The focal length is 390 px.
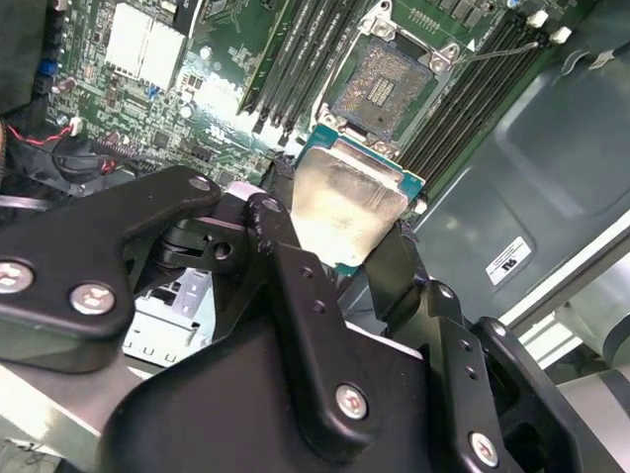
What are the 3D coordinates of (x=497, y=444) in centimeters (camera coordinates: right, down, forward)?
(3.3, 3.7, 7.0)

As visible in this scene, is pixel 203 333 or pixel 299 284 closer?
pixel 299 284

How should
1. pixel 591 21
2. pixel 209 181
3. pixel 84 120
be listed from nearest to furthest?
pixel 209 181
pixel 591 21
pixel 84 120

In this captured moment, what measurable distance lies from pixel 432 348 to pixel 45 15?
0.944 feet

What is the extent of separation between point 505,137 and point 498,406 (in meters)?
0.238

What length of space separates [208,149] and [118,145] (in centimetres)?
7.2

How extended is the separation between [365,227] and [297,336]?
8.5 centimetres

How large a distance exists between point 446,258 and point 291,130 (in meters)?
0.151

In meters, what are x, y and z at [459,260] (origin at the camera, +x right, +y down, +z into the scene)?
(0.101, 0.017, 0.275)

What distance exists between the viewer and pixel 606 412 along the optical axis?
0.288m

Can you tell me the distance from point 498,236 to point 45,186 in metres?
0.340

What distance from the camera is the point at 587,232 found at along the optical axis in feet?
0.621

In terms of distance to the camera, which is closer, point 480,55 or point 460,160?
point 480,55

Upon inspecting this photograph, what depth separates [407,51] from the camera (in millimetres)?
265

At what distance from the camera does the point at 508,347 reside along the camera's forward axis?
4.15 inches

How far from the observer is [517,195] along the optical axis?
0.250m

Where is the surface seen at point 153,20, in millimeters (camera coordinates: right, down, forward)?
(-105, -141, 252)

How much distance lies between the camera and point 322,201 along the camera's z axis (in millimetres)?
143

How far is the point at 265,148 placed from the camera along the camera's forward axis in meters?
0.311

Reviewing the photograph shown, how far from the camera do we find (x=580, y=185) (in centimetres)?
21.0

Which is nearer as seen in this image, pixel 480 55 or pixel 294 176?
pixel 294 176

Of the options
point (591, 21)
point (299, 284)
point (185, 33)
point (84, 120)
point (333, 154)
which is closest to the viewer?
point (299, 284)

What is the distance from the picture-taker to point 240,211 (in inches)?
4.49
